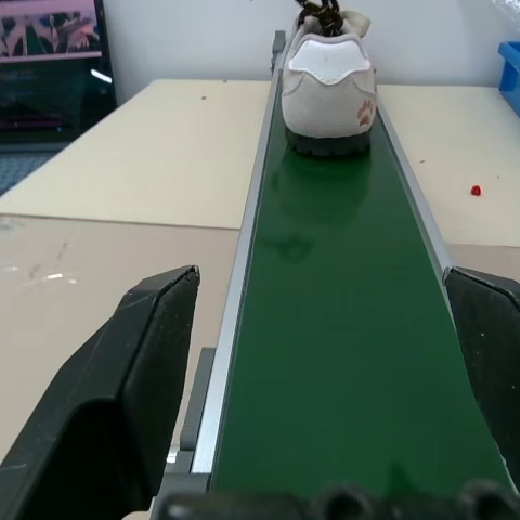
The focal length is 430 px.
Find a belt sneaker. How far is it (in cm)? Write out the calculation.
Location: (328, 92)
Edge pixels: (282, 78), (375, 78)
Size in the image = 375 − 282 = 93 px
Actual size ≈ 5.5 cm
Distance from the camera = focal length × actual size ÷ size in the image = 430 × 5.5 ÷ 93 = 25.4 cm
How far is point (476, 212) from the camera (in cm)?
34.3
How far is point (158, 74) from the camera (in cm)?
66.3
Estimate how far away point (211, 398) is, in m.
0.13
